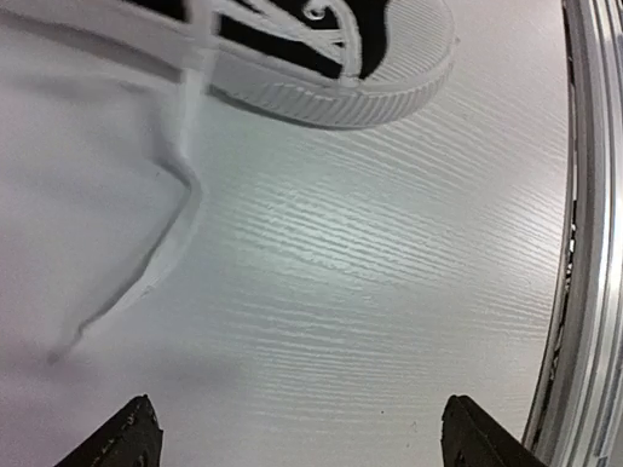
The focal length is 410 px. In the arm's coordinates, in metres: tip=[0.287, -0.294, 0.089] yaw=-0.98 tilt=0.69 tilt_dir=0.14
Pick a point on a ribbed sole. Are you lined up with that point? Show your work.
Ribbed sole: at (280, 87)
Going straight down, the gripper lands at: (239, 361)
Error right in the image ≈ 0.008 m
Error up in the image ≈ 0.112 m
Image right, in the arm's axes = (cos(yaw), sin(yaw)) = (cos(-0.98), sin(-0.98)) = (0.557, -0.830)
Image up, in the arm's axes = (-sin(yaw), cos(yaw)) = (0.830, 0.557)
Move = error right × image right + error up × image up = 0.008 × (0.557, -0.830) + 0.112 × (0.830, 0.557) = (0.097, 0.056) m
Target = tip + move = (0.287, -0.294) + (0.097, 0.056) = (0.384, -0.238) m
Distance to move = √(0.097² + 0.056²) = 0.112 m
Lined up (within 0.02 m)? 0.112 ≥ 0.02, so no
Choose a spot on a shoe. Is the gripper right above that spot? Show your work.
Shoe: at (333, 36)
Going straight down, the gripper lands at: (239, 361)
Error right in the image ≈ 0.023 m
Error up in the image ≈ 0.130 m
Image right, in the arm's axes = (cos(yaw), sin(yaw)) = (cos(-0.98), sin(-0.98)) = (0.557, -0.830)
Image up, in the arm's axes = (-sin(yaw), cos(yaw)) = (0.830, 0.557)
Move = error right × image right + error up × image up = 0.023 × (0.557, -0.830) + 0.130 × (0.830, 0.557) = (0.121, 0.053) m
Target = tip + move = (0.287, -0.294) + (0.121, 0.053) = (0.408, -0.241) m
Distance to move = √(0.121² + 0.053²) = 0.132 m
Lined up (within 0.02 m)? 0.132 ≥ 0.02, so no
